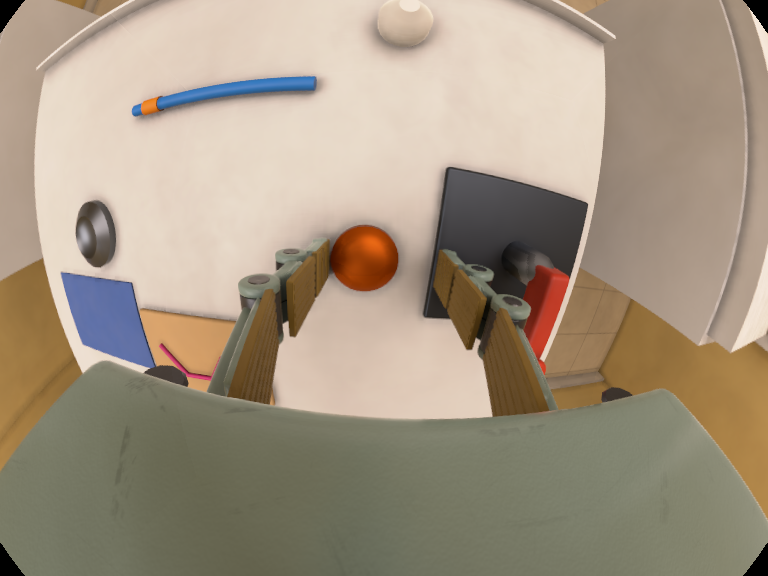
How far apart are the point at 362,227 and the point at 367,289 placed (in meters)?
0.050

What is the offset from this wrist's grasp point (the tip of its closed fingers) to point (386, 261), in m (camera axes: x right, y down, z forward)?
(0.002, -0.009, 0.011)

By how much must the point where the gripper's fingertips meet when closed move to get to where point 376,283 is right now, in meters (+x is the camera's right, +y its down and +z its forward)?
(-0.006, 0.008, 0.019)

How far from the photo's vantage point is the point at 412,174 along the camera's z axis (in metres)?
0.200

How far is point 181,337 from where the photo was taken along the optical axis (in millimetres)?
235

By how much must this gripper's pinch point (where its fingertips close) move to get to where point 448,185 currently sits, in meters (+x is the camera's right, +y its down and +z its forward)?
(0.049, -0.067, -0.003)

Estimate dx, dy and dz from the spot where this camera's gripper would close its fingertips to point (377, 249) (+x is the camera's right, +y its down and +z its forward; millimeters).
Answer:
(-4, -18, 6)

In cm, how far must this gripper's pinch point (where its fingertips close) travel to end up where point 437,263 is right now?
4.8

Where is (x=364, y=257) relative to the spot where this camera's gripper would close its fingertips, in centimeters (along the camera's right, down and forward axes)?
(-1.4, -1.2, 0.8)

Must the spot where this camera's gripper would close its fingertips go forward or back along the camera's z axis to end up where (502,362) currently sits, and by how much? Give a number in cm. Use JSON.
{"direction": "back", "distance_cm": 9.7}

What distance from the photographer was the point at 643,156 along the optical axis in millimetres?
333

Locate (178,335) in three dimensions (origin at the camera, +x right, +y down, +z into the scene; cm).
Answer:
(-21.6, 5.0, 23.4)

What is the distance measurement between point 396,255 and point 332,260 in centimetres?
5.0

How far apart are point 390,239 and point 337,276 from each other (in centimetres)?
5.1

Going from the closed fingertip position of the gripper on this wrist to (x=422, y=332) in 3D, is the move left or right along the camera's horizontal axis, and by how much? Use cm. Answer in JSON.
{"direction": "right", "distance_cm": 3.6}

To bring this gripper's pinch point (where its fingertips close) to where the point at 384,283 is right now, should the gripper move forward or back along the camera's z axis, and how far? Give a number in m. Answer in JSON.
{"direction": "forward", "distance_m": 0.023}

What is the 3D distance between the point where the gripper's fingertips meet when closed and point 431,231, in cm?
5.5

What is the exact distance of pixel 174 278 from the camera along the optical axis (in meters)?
0.218

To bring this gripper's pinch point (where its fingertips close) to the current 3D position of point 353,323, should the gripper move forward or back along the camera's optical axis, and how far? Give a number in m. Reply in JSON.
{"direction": "forward", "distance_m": 0.048}

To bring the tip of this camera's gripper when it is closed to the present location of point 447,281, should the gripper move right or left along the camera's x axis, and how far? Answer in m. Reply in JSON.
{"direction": "right", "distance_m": 0.045}
